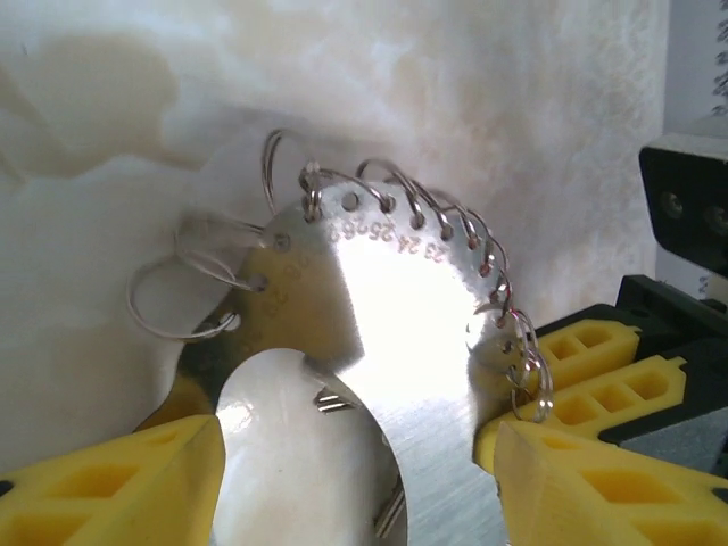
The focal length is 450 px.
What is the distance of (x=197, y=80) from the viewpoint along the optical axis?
4.01 inches

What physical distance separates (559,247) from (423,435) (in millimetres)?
194

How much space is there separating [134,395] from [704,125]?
0.176m

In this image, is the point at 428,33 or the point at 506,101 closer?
the point at 428,33

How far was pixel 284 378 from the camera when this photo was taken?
0.416 ft

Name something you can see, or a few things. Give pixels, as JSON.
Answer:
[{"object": "keyring", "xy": [398, 296]}]

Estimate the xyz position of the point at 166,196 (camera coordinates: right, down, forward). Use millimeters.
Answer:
(-42, -18, 99)

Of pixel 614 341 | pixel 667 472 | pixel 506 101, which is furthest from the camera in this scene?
pixel 506 101

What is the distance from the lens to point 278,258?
0.104 meters

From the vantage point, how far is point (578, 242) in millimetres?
308

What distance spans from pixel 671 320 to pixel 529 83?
14.0 centimetres

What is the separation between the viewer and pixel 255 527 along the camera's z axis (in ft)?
0.402

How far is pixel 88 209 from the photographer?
0.088m

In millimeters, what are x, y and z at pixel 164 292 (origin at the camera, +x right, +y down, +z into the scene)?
(-43, 4, 100)

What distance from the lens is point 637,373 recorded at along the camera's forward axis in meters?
0.135

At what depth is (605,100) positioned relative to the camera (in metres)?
0.331

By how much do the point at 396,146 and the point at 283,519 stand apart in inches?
4.89

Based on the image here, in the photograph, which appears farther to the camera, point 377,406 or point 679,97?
point 679,97
